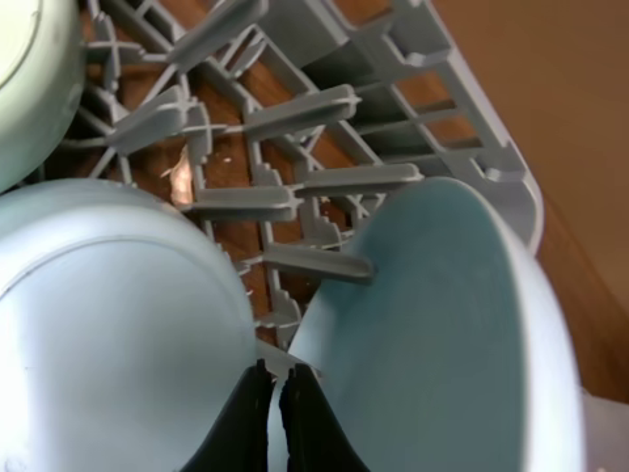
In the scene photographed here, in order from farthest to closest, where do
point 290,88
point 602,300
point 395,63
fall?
1. point 602,300
2. point 290,88
3. point 395,63

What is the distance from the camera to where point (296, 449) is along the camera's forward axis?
0.061m

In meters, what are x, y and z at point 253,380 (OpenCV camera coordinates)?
(-0.012, 0.028, 0.082)

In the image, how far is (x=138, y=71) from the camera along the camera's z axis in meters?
0.200

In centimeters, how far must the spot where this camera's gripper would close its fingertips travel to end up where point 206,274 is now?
5.4

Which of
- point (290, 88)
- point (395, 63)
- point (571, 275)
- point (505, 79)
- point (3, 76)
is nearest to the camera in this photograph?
point (3, 76)

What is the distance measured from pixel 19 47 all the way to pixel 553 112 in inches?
16.36

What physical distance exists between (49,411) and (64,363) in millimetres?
13

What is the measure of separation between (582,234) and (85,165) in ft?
1.872

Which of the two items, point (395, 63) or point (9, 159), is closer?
point (9, 159)

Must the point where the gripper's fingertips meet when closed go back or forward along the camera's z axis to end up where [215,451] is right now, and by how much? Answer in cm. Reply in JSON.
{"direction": "back", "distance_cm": 3.6}

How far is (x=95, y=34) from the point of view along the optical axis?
179 millimetres

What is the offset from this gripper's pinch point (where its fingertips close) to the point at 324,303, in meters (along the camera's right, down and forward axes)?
(0.013, 0.001, 0.124)

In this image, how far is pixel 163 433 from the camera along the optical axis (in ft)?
0.422

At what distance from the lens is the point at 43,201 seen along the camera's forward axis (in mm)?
120

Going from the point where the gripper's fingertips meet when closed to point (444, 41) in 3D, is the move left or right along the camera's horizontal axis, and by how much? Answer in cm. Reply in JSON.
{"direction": "right", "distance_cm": 6.9}

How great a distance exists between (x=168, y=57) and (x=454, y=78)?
5.47 inches

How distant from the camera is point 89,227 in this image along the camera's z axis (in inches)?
4.55

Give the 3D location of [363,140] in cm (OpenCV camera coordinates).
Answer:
(3.2, -6.3, 28.8)

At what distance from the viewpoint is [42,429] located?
0.355 ft

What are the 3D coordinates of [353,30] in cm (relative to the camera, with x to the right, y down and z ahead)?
(1.9, -10.1, 21.1)

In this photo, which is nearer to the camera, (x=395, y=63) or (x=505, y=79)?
(x=395, y=63)

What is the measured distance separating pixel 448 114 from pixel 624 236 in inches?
16.19

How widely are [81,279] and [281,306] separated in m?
0.147

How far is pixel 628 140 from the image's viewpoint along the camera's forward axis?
0.390 metres

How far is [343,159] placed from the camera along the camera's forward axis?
0.294m

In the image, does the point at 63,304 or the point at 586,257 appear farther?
the point at 586,257
